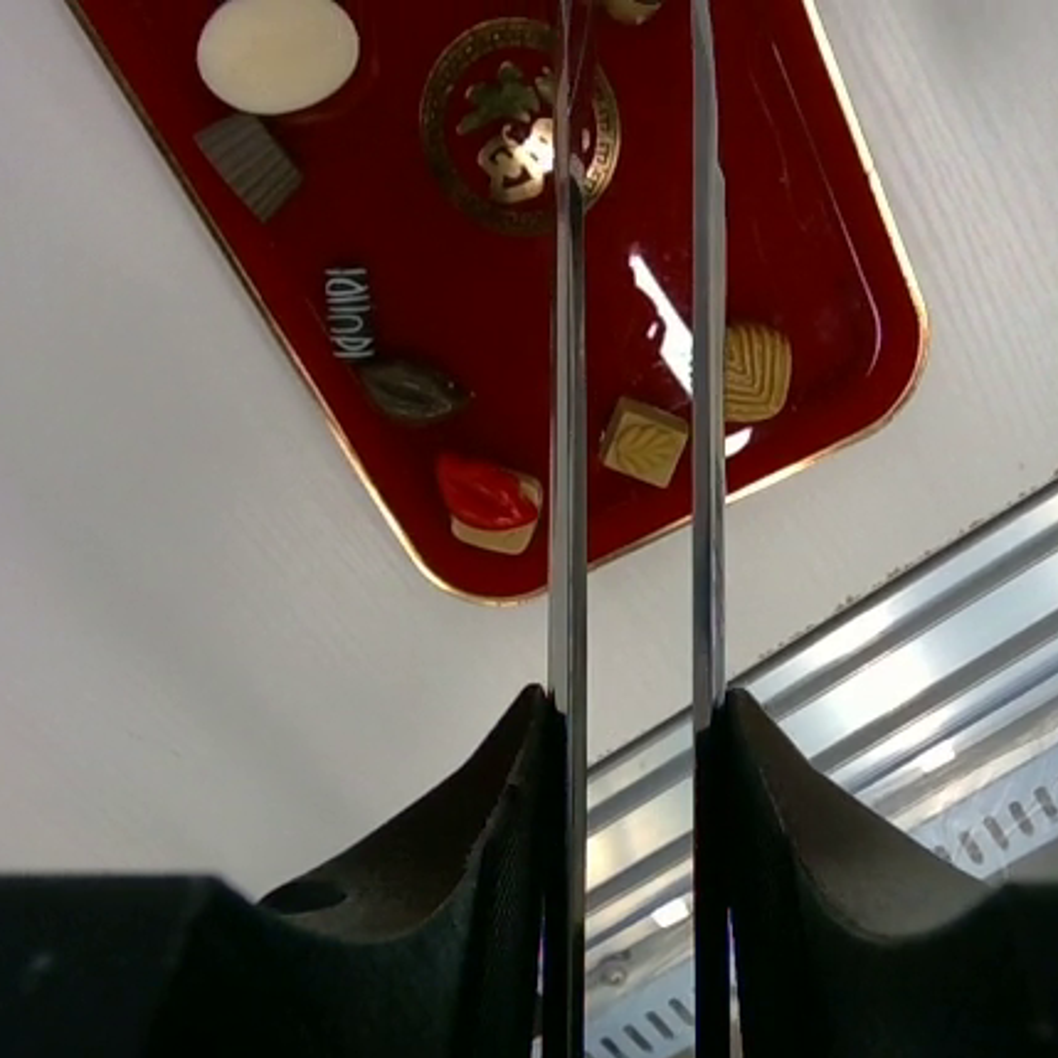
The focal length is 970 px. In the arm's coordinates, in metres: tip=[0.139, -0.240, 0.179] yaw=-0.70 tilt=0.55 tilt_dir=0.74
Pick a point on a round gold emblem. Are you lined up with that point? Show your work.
Round gold emblem: pixel (489, 97)
Spot straight below the gripper: (596, 485)
Offset right in the image ≈ -0.028 m
Offset up in the image ≈ 0.110 m
Image right, in the arm's axes = (cos(yaw), sin(yaw)) = (cos(-0.70), sin(-0.70)) = (0.765, -0.644)
Image up, in the arm's axes = (-sin(yaw), cos(yaw)) = (0.644, 0.765)
Move = offset right × image right + offset up × image up = -0.028 × (0.765, -0.644) + 0.110 × (0.644, 0.765) = (0.049, 0.102) m
Goal = tip + move = (0.139, -0.240) + (0.049, 0.102) = (0.188, -0.138) m
Distance to move = √(0.049² + 0.102²) = 0.113 m
Lined up (within 0.02 m)? 0.113 ≥ 0.02, so no
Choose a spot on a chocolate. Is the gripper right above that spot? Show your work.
Chocolate: pixel (413, 393)
Spot straight below the gripper: (596, 485)
Offset right in the image ≈ -0.053 m
Offset up in the image ≈ 0.030 m
Image right, in the arm's axes = (cos(yaw), sin(yaw)) = (cos(-0.70), sin(-0.70)) = (0.765, -0.644)
Image up, in the arm's axes = (-sin(yaw), cos(yaw)) = (0.644, 0.765)
Move = offset right × image right + offset up × image up = -0.053 × (0.765, -0.644) + 0.030 × (0.644, 0.765) = (-0.021, 0.057) m
Goal = tip + move = (0.139, -0.240) + (-0.021, 0.057) = (0.118, -0.183) m
Distance to move = √((-0.021)² + 0.057²) = 0.061 m
Lined up (within 0.02 m)? 0.061 ≥ 0.02, so no
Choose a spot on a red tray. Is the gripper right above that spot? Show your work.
Red tray: pixel (390, 203)
Spot straight below the gripper: (596, 485)
Offset right in the image ≈ -0.057 m
Offset up in the image ≈ 0.082 m
Image right, in the arm's axes = (cos(yaw), sin(yaw)) = (cos(-0.70), sin(-0.70)) = (0.765, -0.644)
Image up, in the arm's axes = (-sin(yaw), cos(yaw)) = (0.644, 0.765)
Move = offset right × image right + offset up × image up = -0.057 × (0.765, -0.644) + 0.082 × (0.644, 0.765) = (0.009, 0.099) m
Goal = tip + move = (0.139, -0.240) + (0.009, 0.099) = (0.148, -0.141) m
Distance to move = √(0.009² + 0.099²) = 0.099 m
Lined up (within 0.02 m)? 0.099 ≥ 0.02, so no
